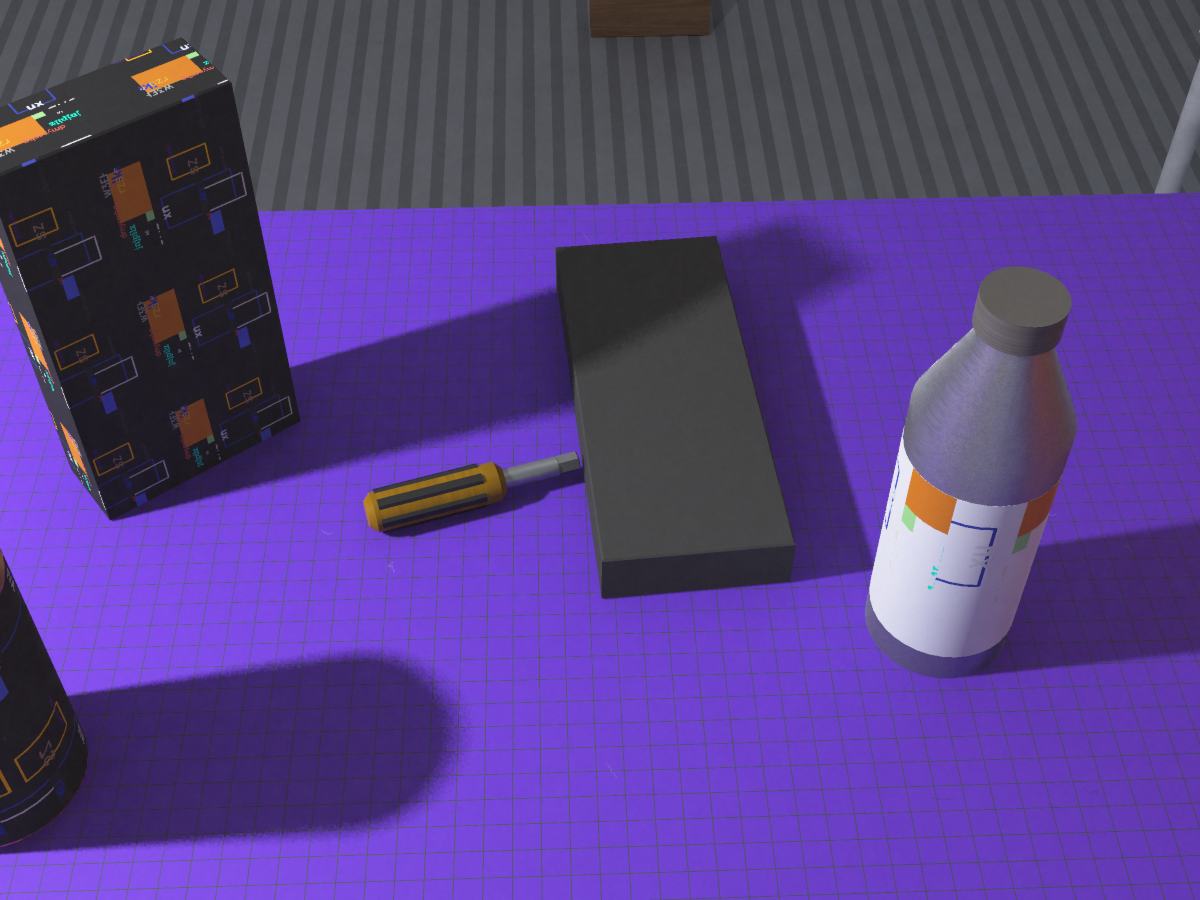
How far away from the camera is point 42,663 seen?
0.538 meters

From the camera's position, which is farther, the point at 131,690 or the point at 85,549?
the point at 85,549

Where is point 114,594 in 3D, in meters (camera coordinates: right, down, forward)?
(-0.204, 0.061, 0.645)

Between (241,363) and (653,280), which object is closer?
(241,363)

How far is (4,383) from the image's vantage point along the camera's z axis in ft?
2.394

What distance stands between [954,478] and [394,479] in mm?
265

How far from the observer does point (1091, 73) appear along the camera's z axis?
2.464m

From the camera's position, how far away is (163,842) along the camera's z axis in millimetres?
568

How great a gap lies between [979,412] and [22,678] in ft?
1.107

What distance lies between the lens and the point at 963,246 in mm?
800

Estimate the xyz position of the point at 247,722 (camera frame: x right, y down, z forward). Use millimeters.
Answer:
(-139, 107, 603)

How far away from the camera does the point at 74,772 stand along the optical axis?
1.877 ft

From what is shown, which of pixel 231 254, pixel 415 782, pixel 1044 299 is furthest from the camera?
pixel 231 254

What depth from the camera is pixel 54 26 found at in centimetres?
254.7

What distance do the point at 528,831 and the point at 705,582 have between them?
0.133 m

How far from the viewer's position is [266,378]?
0.681 meters

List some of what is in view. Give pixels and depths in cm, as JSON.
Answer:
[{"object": "box", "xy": [669, 421], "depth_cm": 67.8}, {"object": "screwdriver", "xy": [455, 491], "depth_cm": 66.3}]

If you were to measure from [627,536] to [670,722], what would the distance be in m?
0.079
